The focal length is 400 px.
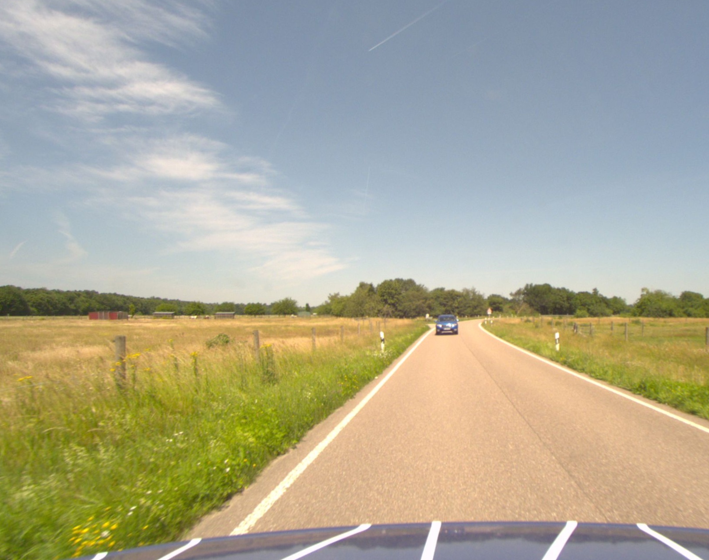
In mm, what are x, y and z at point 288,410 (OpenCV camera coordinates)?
(-1041, 2194, 6845)

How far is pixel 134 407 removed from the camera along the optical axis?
20.8 ft

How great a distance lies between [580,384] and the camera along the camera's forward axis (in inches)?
358

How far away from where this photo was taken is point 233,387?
8747mm

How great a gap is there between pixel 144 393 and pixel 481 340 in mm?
21605

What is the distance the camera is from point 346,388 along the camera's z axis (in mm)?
8552

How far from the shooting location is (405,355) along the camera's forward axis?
681 inches

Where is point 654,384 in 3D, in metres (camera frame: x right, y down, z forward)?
(7.32, 2.52, 8.36)

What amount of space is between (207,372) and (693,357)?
16149 millimetres

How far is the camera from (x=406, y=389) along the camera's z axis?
9.33 metres

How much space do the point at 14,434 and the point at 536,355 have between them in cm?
1604

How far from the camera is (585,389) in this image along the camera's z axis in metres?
8.33

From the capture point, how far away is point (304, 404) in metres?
7.10

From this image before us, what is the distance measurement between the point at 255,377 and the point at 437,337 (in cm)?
2026

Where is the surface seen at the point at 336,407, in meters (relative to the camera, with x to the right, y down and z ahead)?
(-0.27, 2.33, 7.31)

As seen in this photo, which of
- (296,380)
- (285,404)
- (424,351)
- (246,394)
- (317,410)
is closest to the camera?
(317,410)

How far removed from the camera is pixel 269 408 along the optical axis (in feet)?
22.0

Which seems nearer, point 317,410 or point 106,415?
point 106,415

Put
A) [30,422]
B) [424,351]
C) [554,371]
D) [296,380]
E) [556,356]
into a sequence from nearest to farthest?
1. [30,422]
2. [296,380]
3. [554,371]
4. [556,356]
5. [424,351]

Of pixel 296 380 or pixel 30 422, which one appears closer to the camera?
pixel 30 422

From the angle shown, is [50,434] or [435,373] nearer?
[50,434]

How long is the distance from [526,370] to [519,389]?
140 inches

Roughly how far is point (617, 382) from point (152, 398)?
947 centimetres
